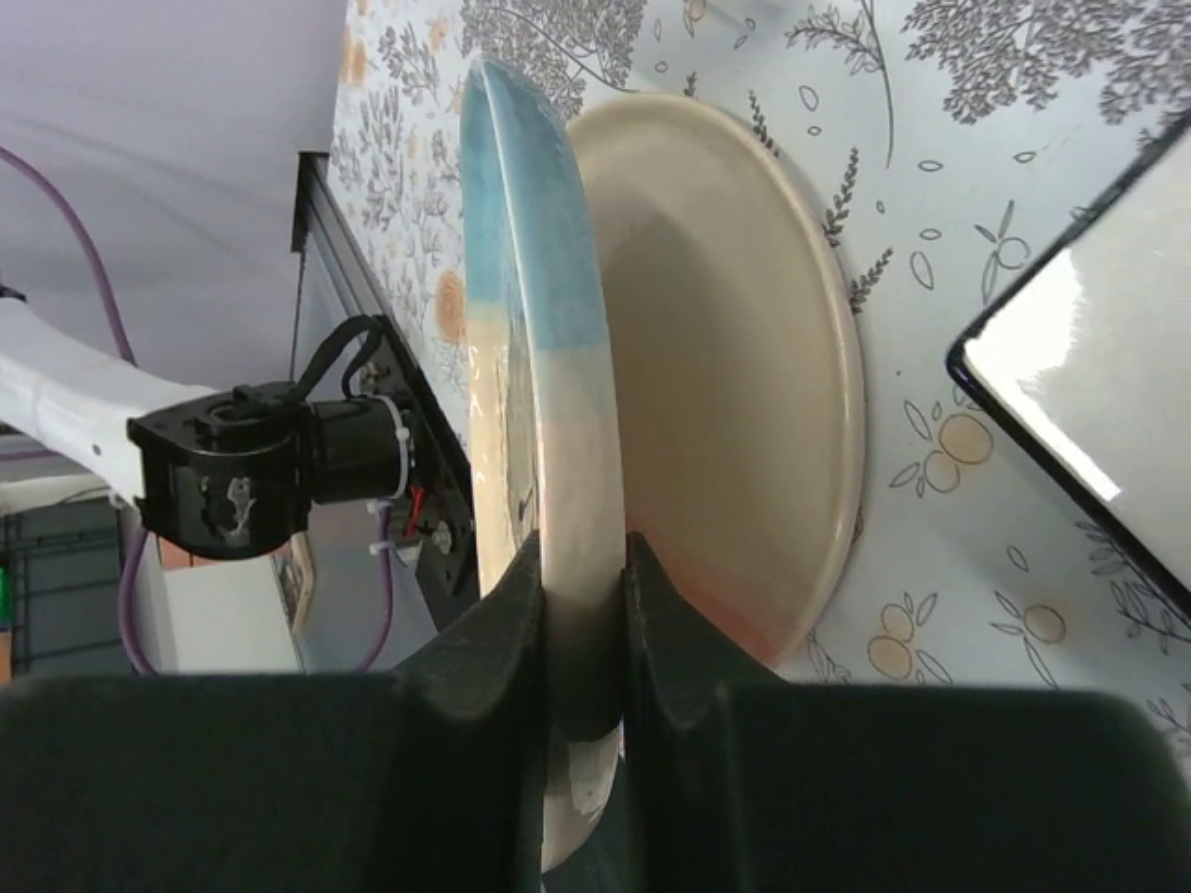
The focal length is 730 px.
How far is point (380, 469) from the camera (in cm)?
42.8
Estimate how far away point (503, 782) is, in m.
0.06
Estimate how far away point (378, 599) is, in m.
0.57
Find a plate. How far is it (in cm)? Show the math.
Location: (730, 317)
Opposite edges: (693, 98), (777, 663)
Apparent span = sqrt((777 - 693)^2 + (663 - 98)^2) = 571 px
Real span: about 16.4 cm
Depth = focal length * real span / apparent span = 730 * 16.4 / 571 = 21.0 cm
